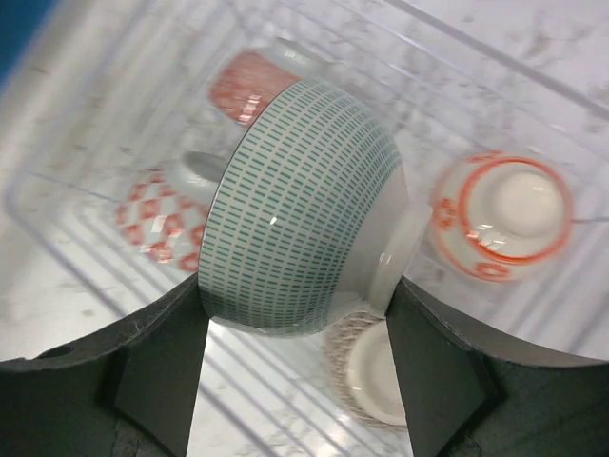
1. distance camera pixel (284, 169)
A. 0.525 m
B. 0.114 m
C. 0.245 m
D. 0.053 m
B
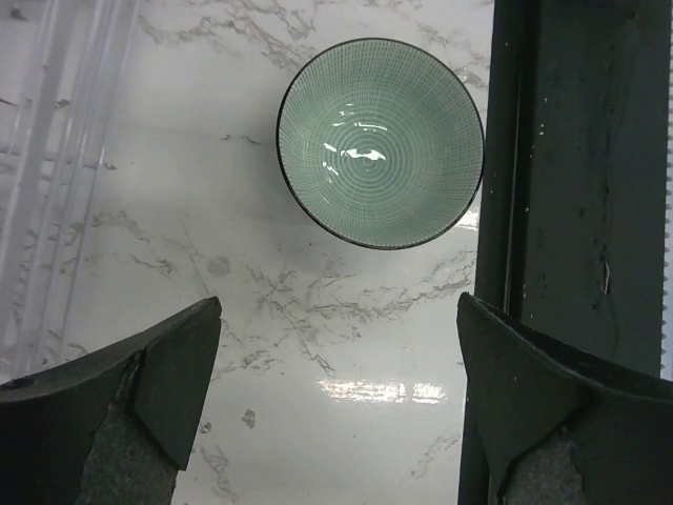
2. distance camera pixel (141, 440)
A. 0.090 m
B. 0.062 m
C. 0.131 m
A
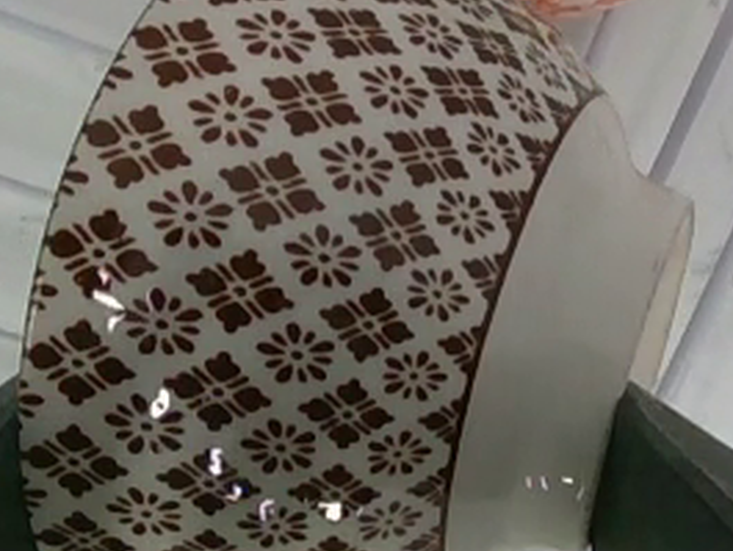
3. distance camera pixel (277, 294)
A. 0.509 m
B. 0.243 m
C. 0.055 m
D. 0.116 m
D
